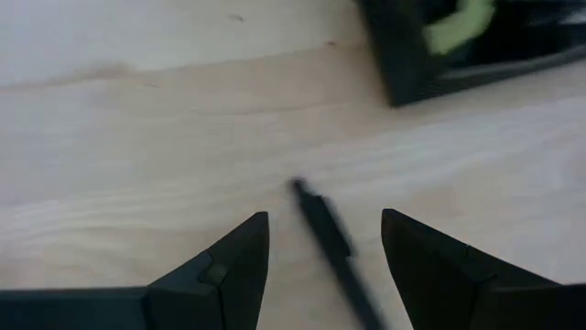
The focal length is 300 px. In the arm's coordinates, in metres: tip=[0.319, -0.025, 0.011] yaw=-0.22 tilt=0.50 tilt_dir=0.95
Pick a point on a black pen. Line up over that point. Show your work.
Black pen: at (331, 246)
Going straight down, the gripper lands at: (311, 217)
Gap right in the image ≈ 0.010 m
Gap up in the image ≈ -0.012 m
Image right, in the arm's axes = (cos(yaw), sin(yaw)) = (cos(-0.22), sin(-0.22)) = (0.976, -0.218)
Image up, in the arm's axes = (-sin(yaw), cos(yaw)) = (0.218, 0.976)
Move = gap right × image right + gap up × image up = 0.010 × (0.976, -0.218) + (-0.012) × (0.218, 0.976) = (0.007, -0.014) m
Goal = tip + move = (0.319, -0.025) + (0.007, -0.014) = (0.326, -0.039) m
Distance to move = √(0.007² + (-0.014)²) = 0.016 m
Lined up to begin with (within 0.02 m)? 0.016 < 0.02, so yes
